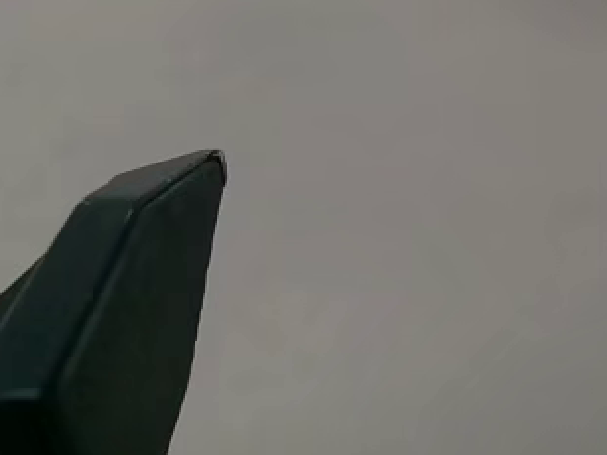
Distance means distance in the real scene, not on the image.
### Pixel [152, 180] from pixel [389, 341], distance?
12.4 cm

### Estimate how far from the lens pixel [389, 341] is.
20.1 cm

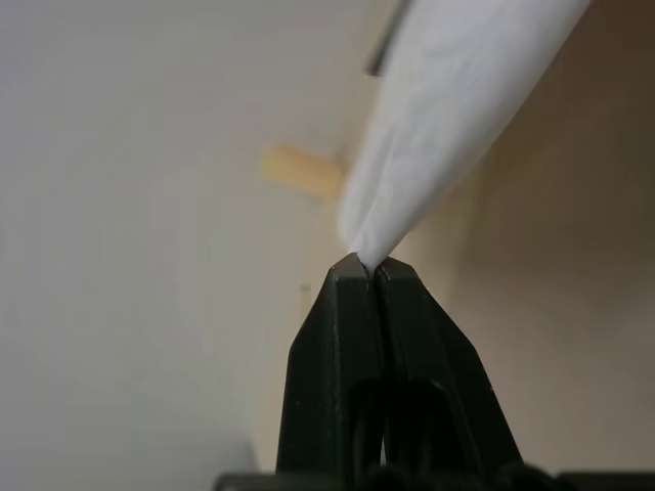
### Pixel [383, 212] from pixel [395, 329], distance?
3.0 cm

### Estimate how far from the lens pixel [500, 411] is.
6.2 cm

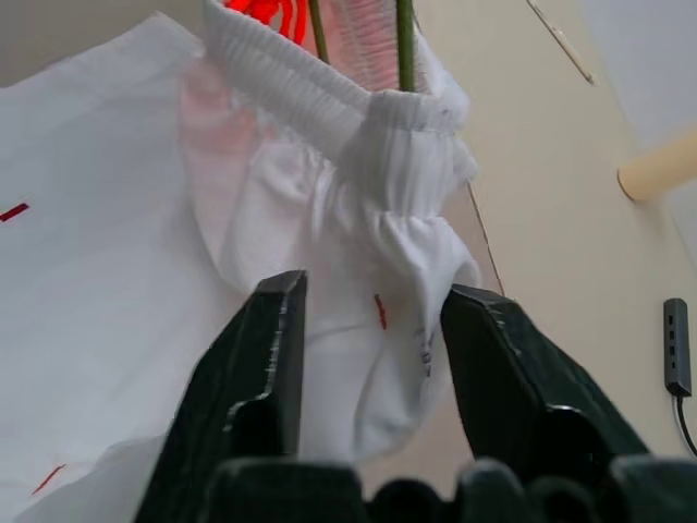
### Pixel [325, 214] from pixel [241, 57], distance?
5.7 cm

### Estimate how far from the lens pixel [319, 132] is.
11.8 cm

